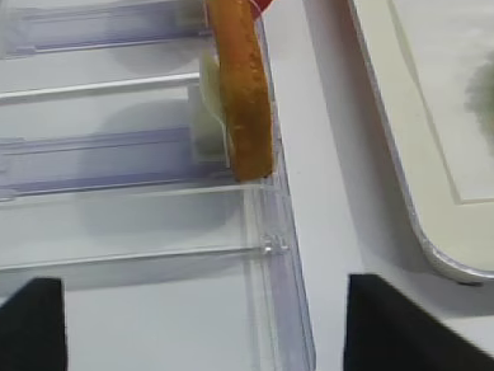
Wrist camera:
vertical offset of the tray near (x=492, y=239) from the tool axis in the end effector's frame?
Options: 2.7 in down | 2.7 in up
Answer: 2.7 in down
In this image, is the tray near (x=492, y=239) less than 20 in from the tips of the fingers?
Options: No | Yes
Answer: Yes
